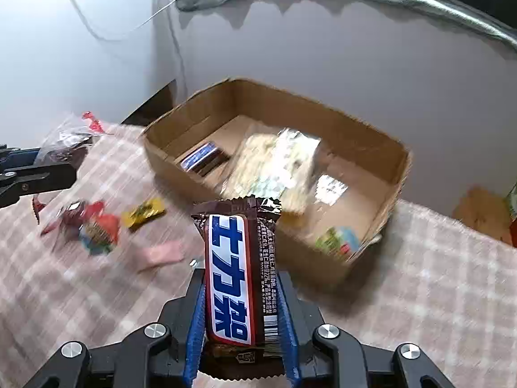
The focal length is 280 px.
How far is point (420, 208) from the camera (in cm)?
27.2
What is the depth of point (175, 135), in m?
0.332
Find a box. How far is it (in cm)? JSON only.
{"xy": [369, 162], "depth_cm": 29.3}
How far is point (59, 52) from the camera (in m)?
0.421
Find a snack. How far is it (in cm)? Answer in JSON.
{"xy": [237, 229], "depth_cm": 10.6}
